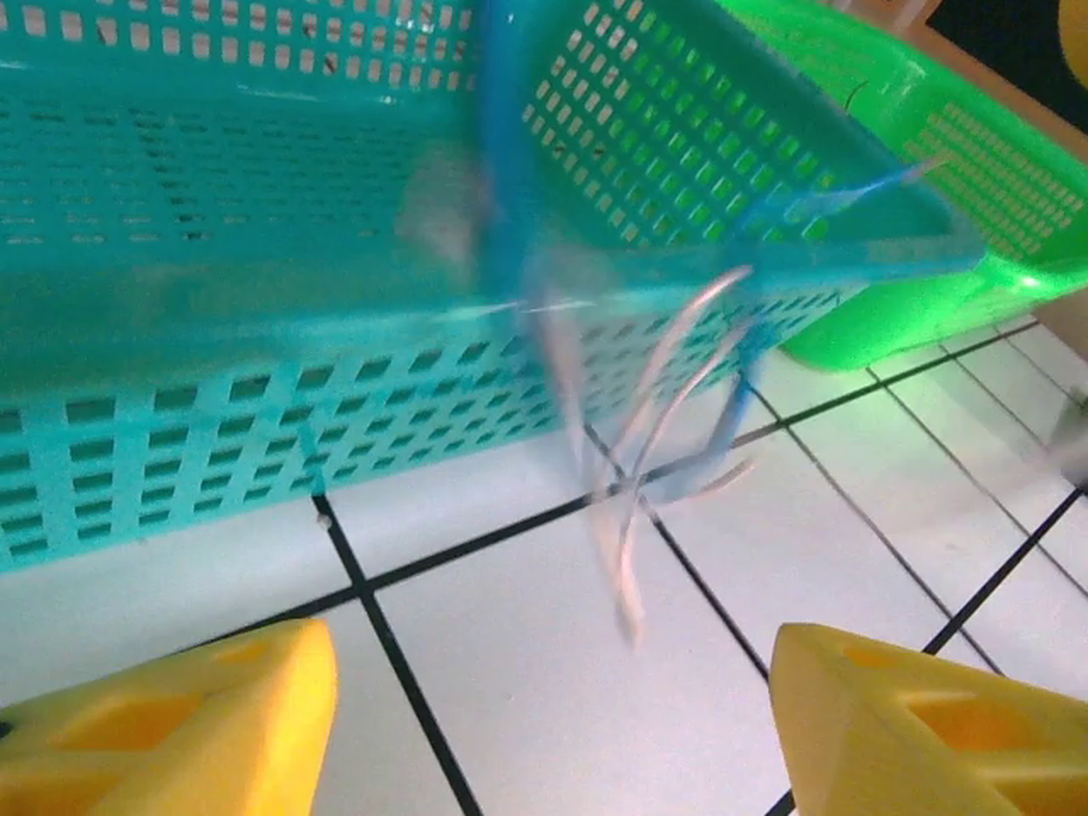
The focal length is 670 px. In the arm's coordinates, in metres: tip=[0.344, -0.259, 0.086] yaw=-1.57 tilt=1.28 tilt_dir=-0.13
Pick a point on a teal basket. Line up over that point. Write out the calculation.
Teal basket: pixel (247, 322)
Spot straight below the gripper: (405, 803)
Offset right in the picture ≈ -0.049 m
Offset up in the picture ≈ 0.014 m
Picture right, in the arm's axes = (cos(yaw), sin(yaw)) = (cos(-1.57), sin(-1.57)) = (0.001, -1.000)
Picture up, in the arm's axes = (-sin(yaw), cos(yaw)) = (1.000, 0.001)
Move = offset right * picture right + offset up * picture up = -0.049 * (0.001, -1.000) + 0.014 * (1.000, 0.001) = (0.014, 0.049) m
New position = tip + move = (0.344, -0.259) + (0.014, 0.049) = (0.358, -0.210) m
Distance to move = sqrt(0.014^2 + 0.049^2) = 0.051 m
Lined up before moving (within 0.02 m)? 0.051 >= 0.02, so no
